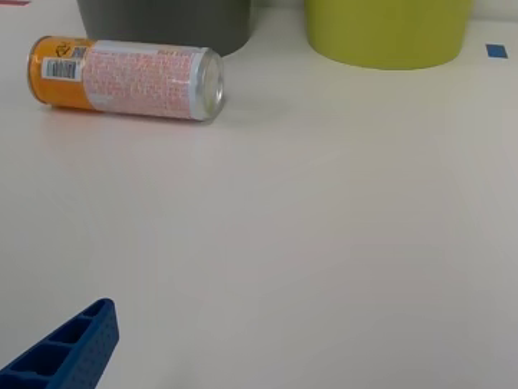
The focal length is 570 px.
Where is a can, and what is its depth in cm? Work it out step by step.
Position in the image: (101, 76)
Edge pixels: (28, 69), (223, 86)
Span in pixels = √((223 − 28)² + (86 − 69)²) = 196 px
True span ≈ 13.9 cm
Depth = focal length × true span / span in pixels = 570 × 13.9 / 196 = 40.4 cm
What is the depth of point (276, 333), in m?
0.249
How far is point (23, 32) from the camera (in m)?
0.581
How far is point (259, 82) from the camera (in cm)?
48.6
